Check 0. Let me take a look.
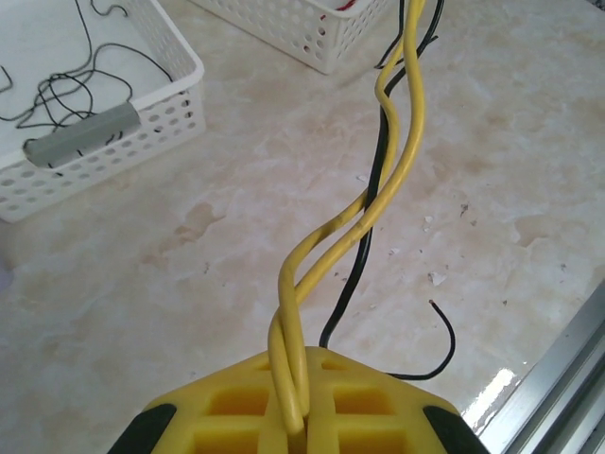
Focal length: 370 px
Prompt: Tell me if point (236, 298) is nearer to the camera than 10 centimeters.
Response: nope

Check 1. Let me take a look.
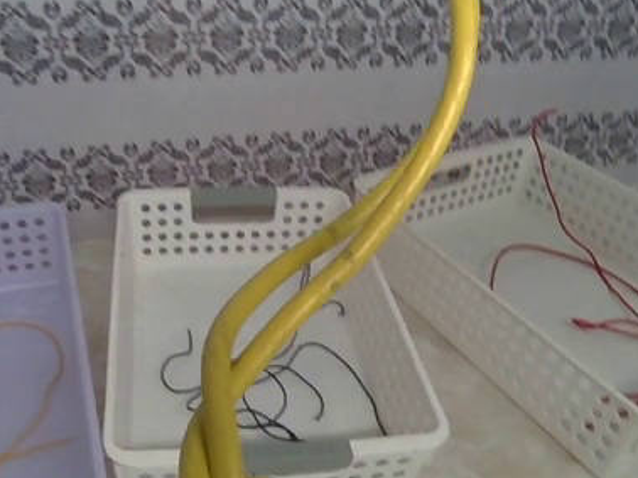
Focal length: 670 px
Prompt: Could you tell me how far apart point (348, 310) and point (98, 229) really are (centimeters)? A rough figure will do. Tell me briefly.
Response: About 27 centimeters apart.

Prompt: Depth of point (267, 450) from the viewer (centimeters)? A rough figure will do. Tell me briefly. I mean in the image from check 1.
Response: About 38 centimeters from the camera.

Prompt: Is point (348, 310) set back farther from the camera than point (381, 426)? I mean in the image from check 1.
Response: yep

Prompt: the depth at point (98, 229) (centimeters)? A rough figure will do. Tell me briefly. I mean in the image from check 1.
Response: Estimated at 66 centimeters.

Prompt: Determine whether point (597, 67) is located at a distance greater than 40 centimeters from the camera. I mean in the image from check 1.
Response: yep

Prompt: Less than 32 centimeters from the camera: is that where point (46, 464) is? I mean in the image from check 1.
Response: nope

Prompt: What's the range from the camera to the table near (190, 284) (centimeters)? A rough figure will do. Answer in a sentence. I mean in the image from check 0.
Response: It's 31 centimeters away.

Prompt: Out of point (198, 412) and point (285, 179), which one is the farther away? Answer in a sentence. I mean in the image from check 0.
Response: Point (285, 179) is more distant.

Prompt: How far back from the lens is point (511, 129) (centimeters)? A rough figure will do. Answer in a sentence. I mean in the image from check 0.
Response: It's about 40 centimeters away.

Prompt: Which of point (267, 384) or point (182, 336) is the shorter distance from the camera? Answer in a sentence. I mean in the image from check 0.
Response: Point (267, 384) is in front.

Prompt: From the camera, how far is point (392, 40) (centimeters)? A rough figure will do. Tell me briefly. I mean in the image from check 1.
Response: 66 centimeters.

